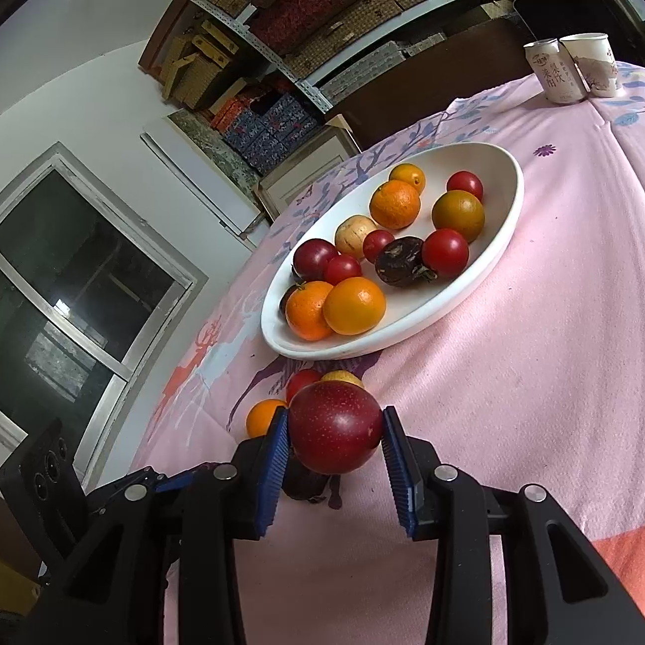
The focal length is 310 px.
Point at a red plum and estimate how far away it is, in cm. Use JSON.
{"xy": [335, 427], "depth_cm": 10.5}
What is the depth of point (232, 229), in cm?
146.6
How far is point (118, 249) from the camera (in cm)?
114.2
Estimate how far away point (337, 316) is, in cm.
19.6
